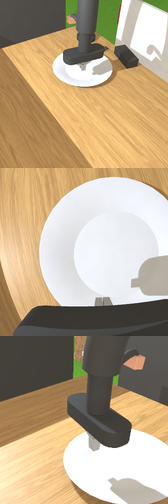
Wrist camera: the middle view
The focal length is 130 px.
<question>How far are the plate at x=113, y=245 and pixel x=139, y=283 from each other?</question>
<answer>7.6 centimeters.</answer>
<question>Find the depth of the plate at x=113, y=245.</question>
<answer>18.6 centimeters.</answer>
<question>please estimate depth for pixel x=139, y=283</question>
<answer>18.9 centimeters.</answer>
